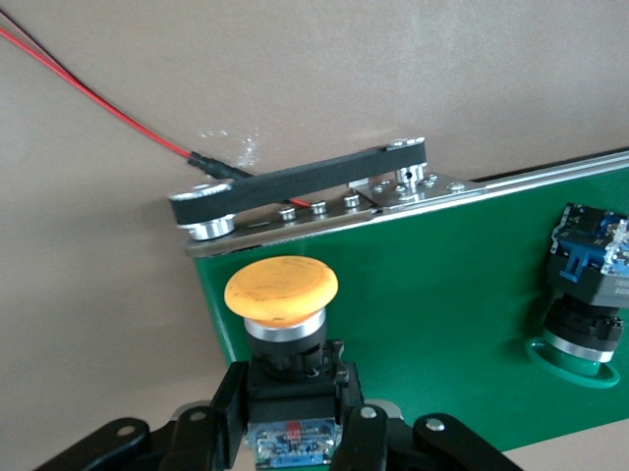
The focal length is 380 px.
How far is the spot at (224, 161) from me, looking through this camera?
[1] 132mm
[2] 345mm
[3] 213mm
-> [3] 213mm
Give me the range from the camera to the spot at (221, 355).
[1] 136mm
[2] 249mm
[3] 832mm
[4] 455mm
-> [2] 249mm
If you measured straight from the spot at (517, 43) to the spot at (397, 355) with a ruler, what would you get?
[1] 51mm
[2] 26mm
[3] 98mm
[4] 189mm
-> [4] 189mm
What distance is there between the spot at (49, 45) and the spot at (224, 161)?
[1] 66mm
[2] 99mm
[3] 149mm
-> [2] 99mm
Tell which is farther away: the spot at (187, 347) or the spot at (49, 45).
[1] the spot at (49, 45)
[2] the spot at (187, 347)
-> [2] the spot at (187, 347)
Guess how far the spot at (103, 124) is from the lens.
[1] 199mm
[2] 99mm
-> [1] 199mm
